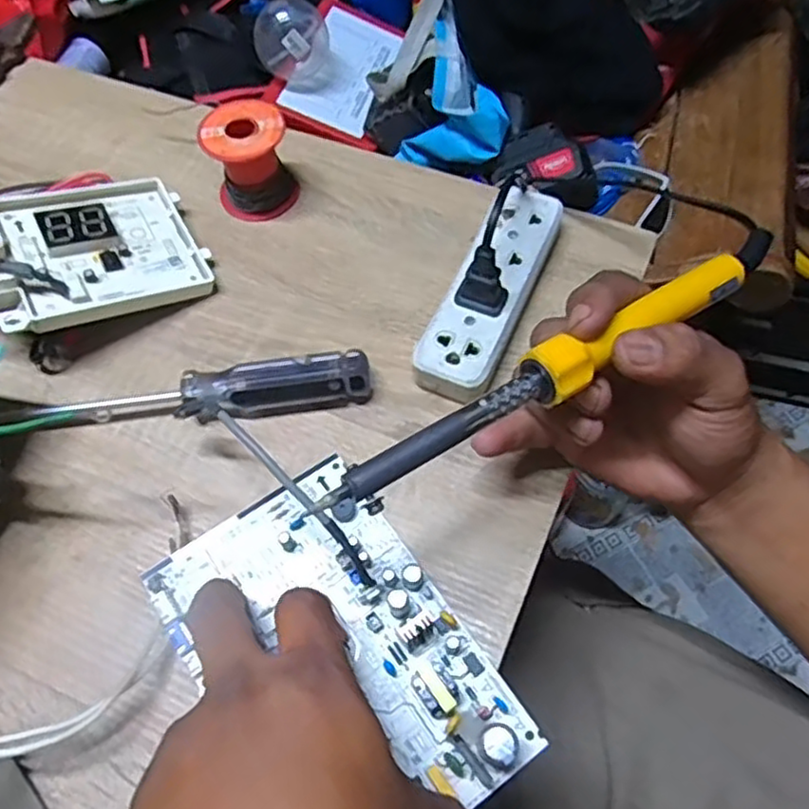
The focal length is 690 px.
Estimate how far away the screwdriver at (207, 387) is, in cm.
38.7
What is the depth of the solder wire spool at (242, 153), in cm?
45.2
